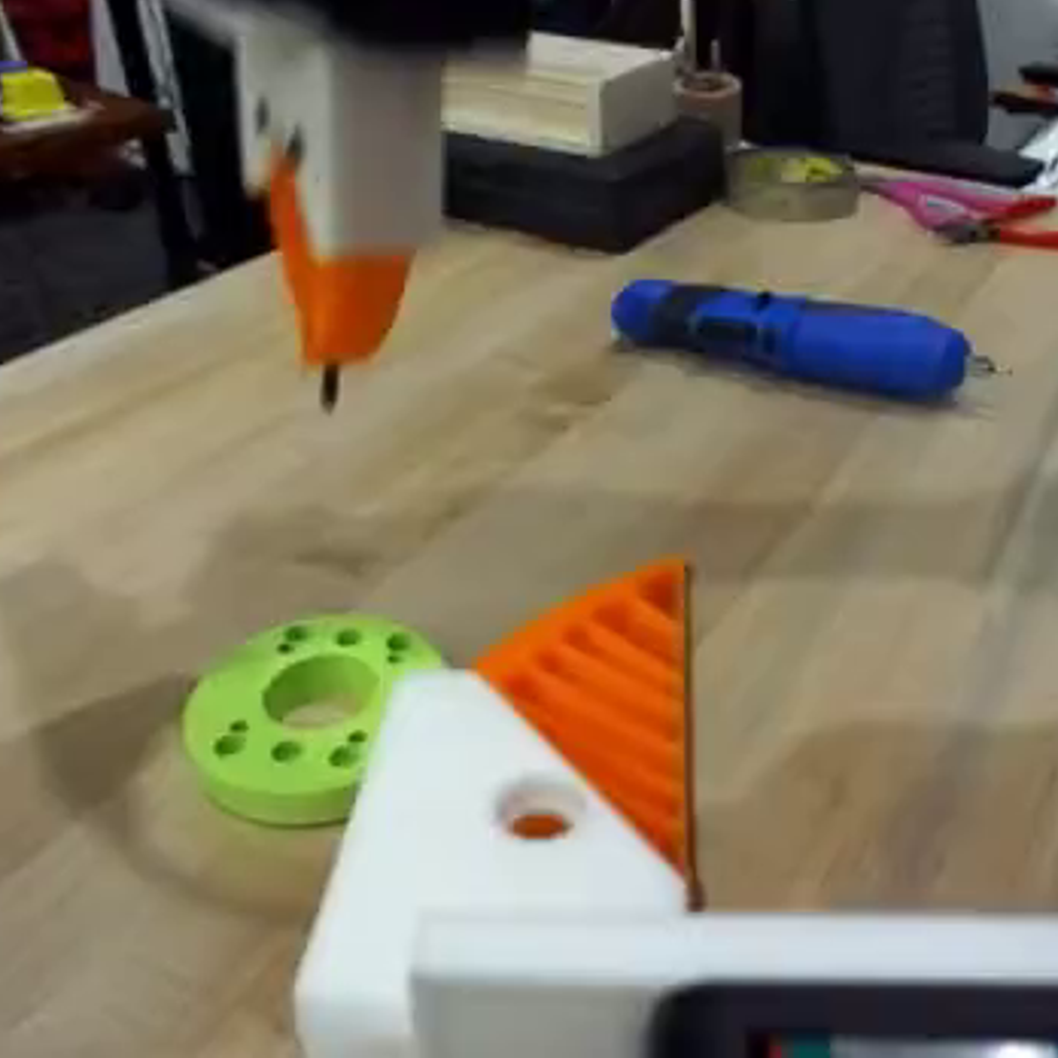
### For my lab report, what is the width of the blue screwdriver, in mm? A rough figure will do.
43

### What's the end-to-end length of the blue screwdriver, in mm? A rough figure will do.
226

### How far is the blue screwdriver from where the picture was taken, in mm? A rough figure will do.
594

